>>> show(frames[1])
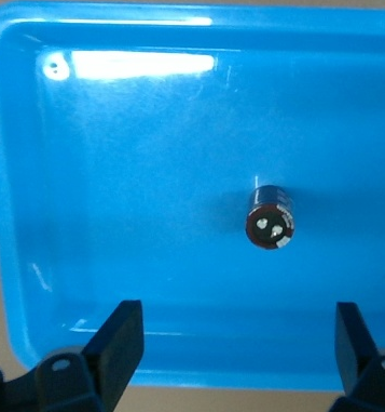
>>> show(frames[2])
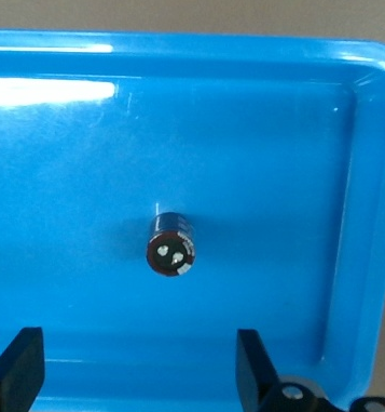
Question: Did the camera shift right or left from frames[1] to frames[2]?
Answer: Right.

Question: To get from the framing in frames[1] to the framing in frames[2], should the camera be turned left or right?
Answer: Right.

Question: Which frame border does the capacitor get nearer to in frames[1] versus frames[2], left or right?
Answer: Right.

